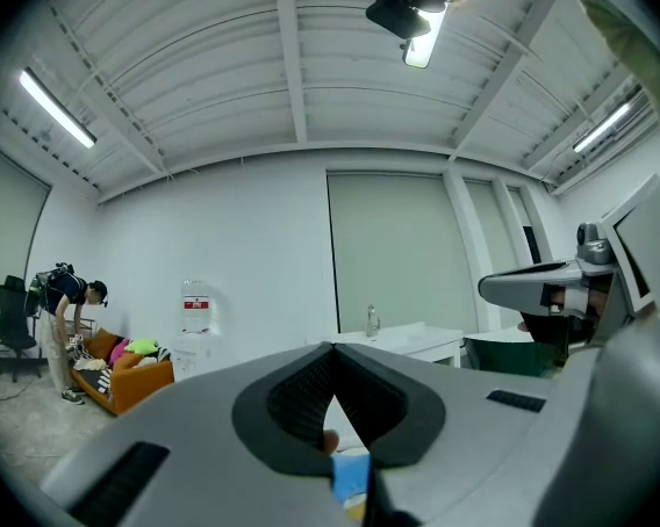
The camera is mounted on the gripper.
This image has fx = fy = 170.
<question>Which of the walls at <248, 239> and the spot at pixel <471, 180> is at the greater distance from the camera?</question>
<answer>the spot at pixel <471, 180></answer>
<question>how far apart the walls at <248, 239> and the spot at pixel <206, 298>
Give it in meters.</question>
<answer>around 0.624 m</answer>
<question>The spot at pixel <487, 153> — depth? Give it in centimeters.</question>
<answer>around 165.1 cm</answer>
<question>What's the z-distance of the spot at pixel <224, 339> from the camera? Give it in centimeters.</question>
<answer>around 132.1 cm</answer>
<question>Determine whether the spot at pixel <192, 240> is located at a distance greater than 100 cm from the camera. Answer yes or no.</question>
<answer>yes</answer>
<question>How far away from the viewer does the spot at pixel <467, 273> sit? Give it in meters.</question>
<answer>around 1.636 m</answer>
